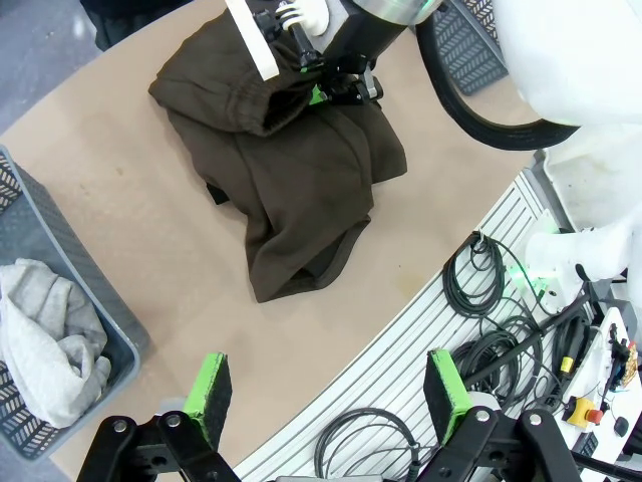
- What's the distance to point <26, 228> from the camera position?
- about 37.9 cm
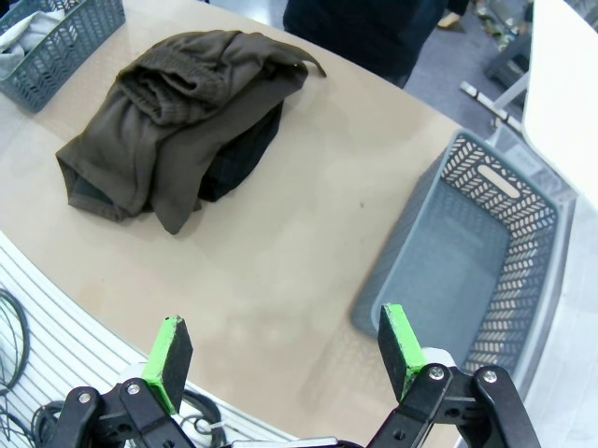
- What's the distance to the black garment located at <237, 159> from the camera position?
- about 42.6 cm
